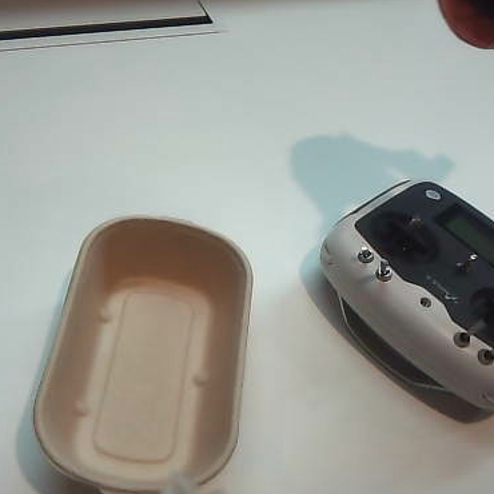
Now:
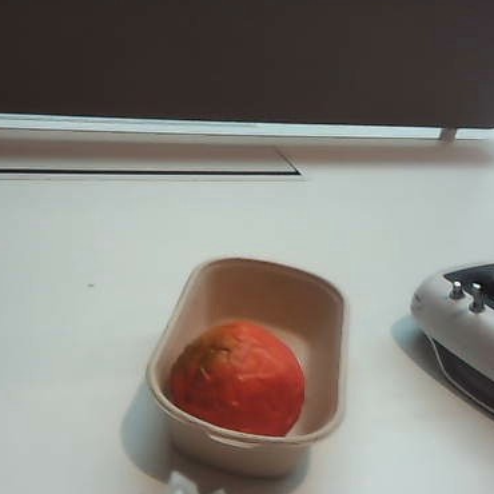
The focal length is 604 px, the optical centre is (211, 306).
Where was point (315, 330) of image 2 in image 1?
[219, 292]
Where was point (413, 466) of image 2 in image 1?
[308, 447]
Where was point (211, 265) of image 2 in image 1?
[103, 232]
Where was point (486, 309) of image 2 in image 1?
[392, 275]
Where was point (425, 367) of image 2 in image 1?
[330, 317]
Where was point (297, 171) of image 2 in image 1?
[207, 16]
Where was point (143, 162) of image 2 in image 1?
[17, 14]
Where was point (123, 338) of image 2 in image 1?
[12, 318]
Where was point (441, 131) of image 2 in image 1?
out of view
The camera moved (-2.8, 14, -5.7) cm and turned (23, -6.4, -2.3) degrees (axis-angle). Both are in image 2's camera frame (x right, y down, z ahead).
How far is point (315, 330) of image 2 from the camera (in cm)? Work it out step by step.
Match in image 1: (219, 292)
Lens distortion: small
With the camera's turn undone = (219, 292) rotated by (-23, 6.4, 2.3) degrees = (286, 549)
Disparity in y = 549 - 330 = 219 px
Pixels from centre = 549 - 306 = 243 px
Depth = (focal length * move down - pixels from centre * move ahead) / disparity = (604 * 14 - 243 * (-5.7)) / 219 = (8456 - (-1385.1)) / 219 = 9841.1 / 219 = 44.9 cm
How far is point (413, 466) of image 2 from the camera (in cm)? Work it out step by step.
Match in image 1: (308, 447)
Lens distortion: small
With the camera's turn undone = (308, 447) rotated by (-23, 6.4, 2.3) degrees = (395, 763)
Disparity in y = 763 - 466 = 297 px
Pixels from centre = 763 - 306 = 457 px
Depth = (focal length * move down - pixels from centre * move ahead) / disparity = (604 * 14 - 457 * (-5.7)) / 297 = (8456 - (-2604.9)) / 297 = 11060.9 / 297 = 37.2 cm
